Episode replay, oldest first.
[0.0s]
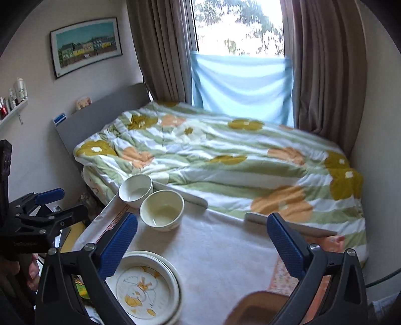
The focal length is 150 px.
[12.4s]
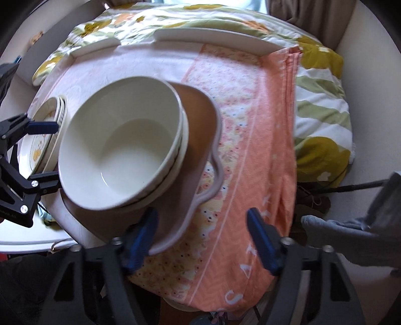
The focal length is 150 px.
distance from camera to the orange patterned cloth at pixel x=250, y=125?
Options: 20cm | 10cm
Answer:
20cm
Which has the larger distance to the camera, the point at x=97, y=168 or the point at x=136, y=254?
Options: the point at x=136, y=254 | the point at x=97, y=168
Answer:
the point at x=97, y=168
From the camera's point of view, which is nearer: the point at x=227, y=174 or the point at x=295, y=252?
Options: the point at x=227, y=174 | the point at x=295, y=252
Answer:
the point at x=295, y=252
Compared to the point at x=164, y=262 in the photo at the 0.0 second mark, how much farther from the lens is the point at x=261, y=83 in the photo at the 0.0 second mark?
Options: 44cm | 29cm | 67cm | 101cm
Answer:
101cm
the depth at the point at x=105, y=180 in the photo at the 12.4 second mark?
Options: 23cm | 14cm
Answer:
14cm
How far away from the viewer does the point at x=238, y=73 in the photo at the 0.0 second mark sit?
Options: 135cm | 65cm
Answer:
135cm
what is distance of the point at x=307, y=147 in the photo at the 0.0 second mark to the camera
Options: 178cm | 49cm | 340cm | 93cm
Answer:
93cm
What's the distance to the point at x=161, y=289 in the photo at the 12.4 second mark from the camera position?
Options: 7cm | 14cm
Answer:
14cm
